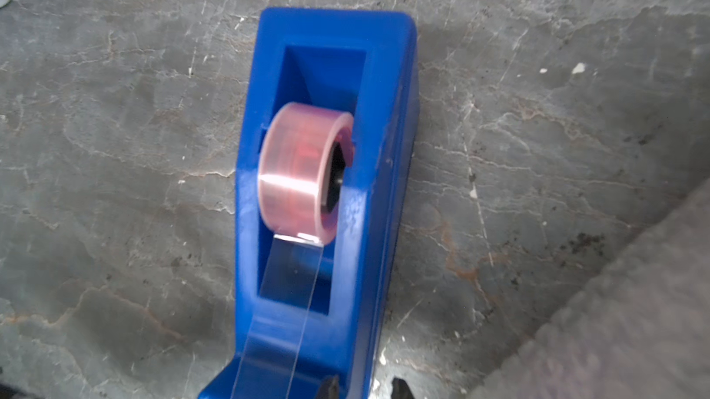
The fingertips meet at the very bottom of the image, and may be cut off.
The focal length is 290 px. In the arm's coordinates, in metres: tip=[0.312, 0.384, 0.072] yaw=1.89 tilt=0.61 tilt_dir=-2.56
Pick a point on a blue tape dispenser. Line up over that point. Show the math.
Blue tape dispenser: pixel (329, 128)
Going straight down, the gripper lands at: (390, 344)
Gap right in the picture ≈ -0.011 m
Gap up in the picture ≈ 0.078 m
Picture right, in the arm's axes = (cos(yaw), sin(yaw)) = (cos(1.89), sin(1.89)) = (-0.314, 0.949)
Picture up, in the arm's axes = (-sin(yaw), cos(yaw)) = (-0.949, -0.314)
Move = gap right × picture right + gap up × picture up = -0.011 × (-0.314, 0.949) + 0.078 × (-0.949, -0.314) = (-0.071, -0.035) m
New position = tip + move = (0.312, 0.384) + (-0.071, -0.035) = (0.241, 0.349) m
Distance to move = √((-0.071)² + (-0.035)²) = 0.079 m
Lined up before moving (within 0.02 m)? 0.079 ≥ 0.02, so no
